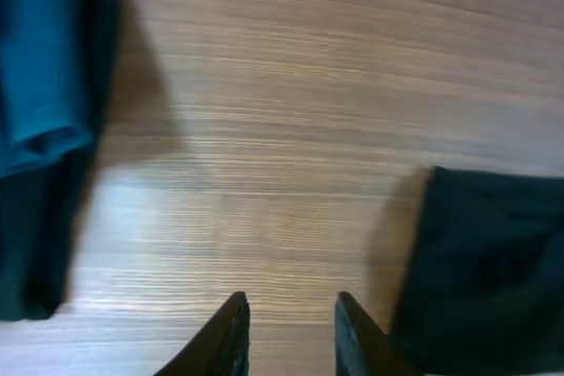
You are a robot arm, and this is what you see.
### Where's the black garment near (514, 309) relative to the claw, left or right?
Right for the black garment near (514, 309).

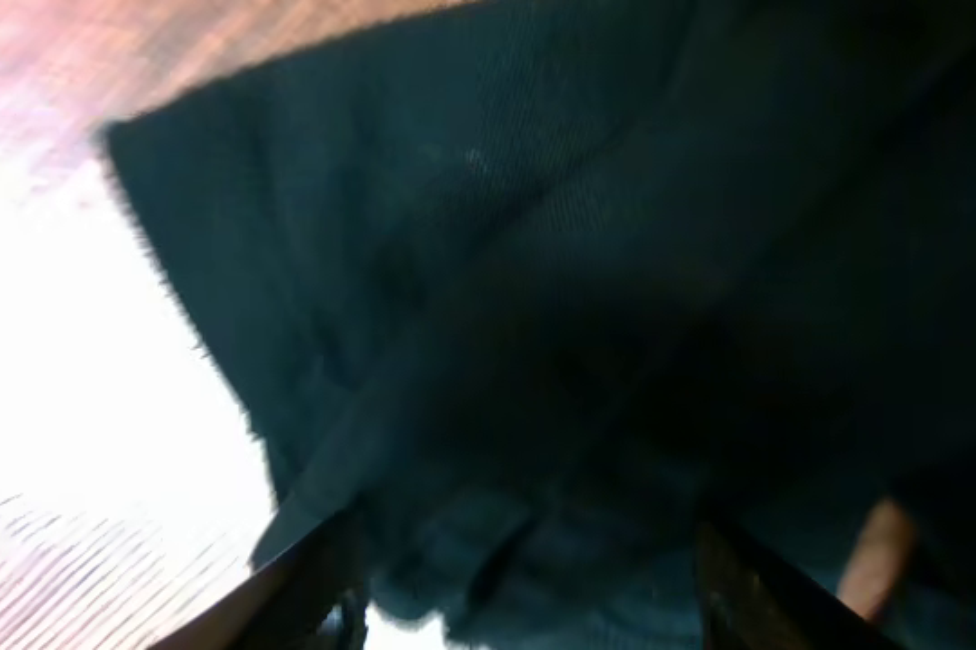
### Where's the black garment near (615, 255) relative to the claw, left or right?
Right for the black garment near (615, 255).

